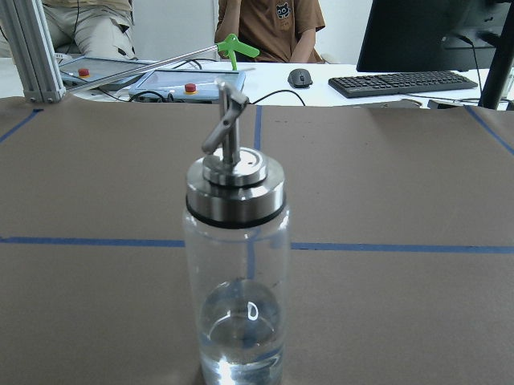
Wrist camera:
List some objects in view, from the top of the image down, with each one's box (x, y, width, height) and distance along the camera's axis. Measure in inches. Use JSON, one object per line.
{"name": "black monitor", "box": [357, 0, 157, 108], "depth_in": 29.8}
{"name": "green plastic part", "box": [216, 34, 43, 37], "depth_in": 46.1}
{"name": "black computer mouse", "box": [288, 68, 24, 20], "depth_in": 44.3}
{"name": "red button", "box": [78, 68, 12, 9], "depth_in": 41.4}
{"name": "black keyboard", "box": [328, 71, 150, 27], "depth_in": 44.3}
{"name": "red button", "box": [185, 83, 12, 10], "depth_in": 37.7}
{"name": "clear glass bottle", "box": [183, 84, 107, 301], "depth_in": 6.9}

